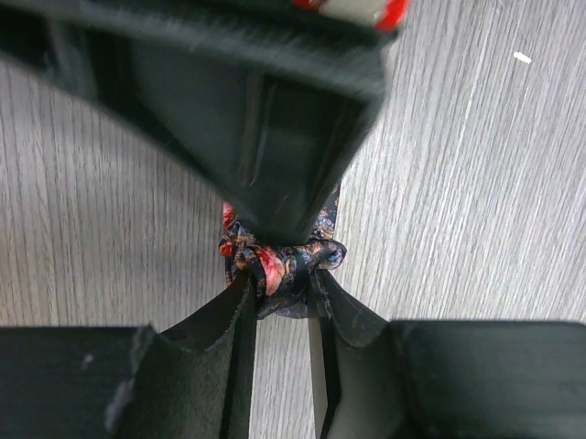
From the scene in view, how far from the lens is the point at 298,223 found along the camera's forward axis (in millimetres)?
113

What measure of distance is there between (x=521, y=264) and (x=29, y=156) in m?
0.223

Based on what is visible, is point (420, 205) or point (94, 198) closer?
point (94, 198)

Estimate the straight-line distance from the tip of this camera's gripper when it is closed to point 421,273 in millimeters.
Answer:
69

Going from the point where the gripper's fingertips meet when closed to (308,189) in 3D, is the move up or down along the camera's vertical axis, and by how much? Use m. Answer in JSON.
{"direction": "up", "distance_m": 0.027}

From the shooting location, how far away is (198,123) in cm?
8.6

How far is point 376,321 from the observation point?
0.083m

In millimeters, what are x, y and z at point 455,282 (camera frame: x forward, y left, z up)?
(177, -80, -30)

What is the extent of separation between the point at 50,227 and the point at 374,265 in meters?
0.137

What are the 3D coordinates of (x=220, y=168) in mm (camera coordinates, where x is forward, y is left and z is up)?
(98, 20, 14)

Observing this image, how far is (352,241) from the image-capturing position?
0.162 metres

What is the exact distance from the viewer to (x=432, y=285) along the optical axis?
0.175 m

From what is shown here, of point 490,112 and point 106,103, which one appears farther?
point 490,112

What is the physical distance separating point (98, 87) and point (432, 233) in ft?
0.474

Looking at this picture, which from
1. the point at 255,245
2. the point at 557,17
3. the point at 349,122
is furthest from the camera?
the point at 557,17

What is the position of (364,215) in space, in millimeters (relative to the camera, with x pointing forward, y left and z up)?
(159, -31, 3)

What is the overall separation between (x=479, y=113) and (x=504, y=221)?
54 mm

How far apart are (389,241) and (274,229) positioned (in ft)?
0.232

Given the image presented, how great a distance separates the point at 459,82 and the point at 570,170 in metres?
0.074

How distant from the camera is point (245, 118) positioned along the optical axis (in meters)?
0.083

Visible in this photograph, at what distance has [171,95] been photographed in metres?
0.081

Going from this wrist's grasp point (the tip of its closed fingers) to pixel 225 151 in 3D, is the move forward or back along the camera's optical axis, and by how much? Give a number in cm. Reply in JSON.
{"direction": "back", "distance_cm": 5.7}

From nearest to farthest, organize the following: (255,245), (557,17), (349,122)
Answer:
(349,122)
(255,245)
(557,17)

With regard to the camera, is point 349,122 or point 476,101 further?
point 476,101

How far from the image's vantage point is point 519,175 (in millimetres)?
165

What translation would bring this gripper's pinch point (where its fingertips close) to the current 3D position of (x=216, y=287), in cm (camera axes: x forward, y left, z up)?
(1.0, 3.1, -1.1)

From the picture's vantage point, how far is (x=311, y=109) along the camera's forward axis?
3.08 inches
